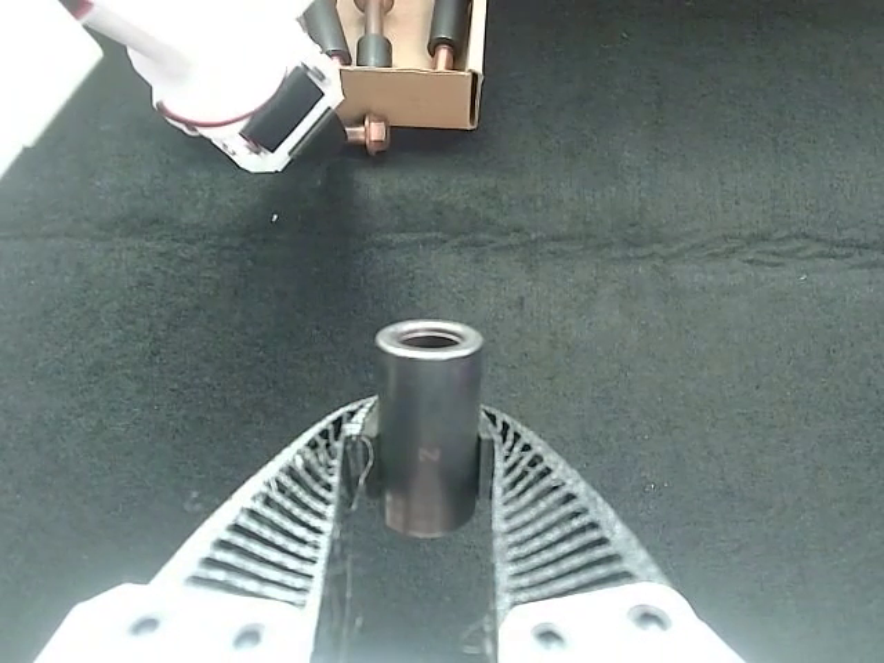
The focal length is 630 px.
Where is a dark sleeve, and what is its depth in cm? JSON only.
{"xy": [428, 395], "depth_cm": 11.2}
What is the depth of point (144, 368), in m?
0.286
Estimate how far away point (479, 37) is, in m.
0.288
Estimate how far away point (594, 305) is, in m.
0.286
